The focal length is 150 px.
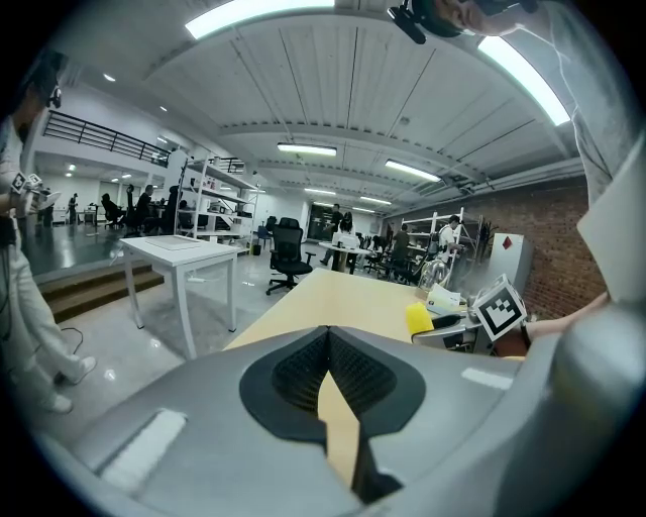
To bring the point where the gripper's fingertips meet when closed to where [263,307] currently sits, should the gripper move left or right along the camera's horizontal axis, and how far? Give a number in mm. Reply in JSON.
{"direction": "left", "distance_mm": 730}

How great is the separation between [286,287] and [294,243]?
715 millimetres

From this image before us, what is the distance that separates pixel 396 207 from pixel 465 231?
2559 millimetres

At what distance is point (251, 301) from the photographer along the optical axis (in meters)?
1.79

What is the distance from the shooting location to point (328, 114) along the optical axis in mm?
1919

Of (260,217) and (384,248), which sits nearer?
(384,248)

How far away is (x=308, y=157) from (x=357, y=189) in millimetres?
1944

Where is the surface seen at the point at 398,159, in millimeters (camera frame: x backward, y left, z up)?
(-2838, -1627, 2098)

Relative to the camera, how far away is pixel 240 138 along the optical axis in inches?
110.43

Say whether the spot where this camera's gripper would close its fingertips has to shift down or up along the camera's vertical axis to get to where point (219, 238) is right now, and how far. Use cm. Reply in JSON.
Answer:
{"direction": "up", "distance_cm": 39.1}

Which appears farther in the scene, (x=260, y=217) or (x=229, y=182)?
(x=260, y=217)

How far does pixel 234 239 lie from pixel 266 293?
2180mm

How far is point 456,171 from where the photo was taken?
220.6cm

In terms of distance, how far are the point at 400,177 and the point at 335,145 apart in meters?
2.04

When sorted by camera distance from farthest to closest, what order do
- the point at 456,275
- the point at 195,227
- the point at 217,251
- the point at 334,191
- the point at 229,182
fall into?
the point at 334,191
the point at 229,182
the point at 456,275
the point at 195,227
the point at 217,251

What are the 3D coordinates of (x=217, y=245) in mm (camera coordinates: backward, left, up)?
(-1030, 817, 65)

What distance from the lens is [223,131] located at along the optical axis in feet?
7.59

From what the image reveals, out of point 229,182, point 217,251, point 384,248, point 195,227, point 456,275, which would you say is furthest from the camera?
point 384,248

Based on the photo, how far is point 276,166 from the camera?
4119 mm

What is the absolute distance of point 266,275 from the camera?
2.78 metres

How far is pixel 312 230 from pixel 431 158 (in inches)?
160.47

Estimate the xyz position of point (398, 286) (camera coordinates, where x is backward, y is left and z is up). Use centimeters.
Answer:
(-87.2, -45.5, -19.6)

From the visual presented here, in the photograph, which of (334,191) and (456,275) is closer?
(456,275)

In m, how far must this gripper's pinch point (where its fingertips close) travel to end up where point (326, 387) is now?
0.20

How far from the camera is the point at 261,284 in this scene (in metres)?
2.35

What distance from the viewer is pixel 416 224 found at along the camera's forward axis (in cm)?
427.5

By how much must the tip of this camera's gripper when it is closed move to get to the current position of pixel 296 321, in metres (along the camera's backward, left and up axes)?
(-0.273, 0.082, -0.126)
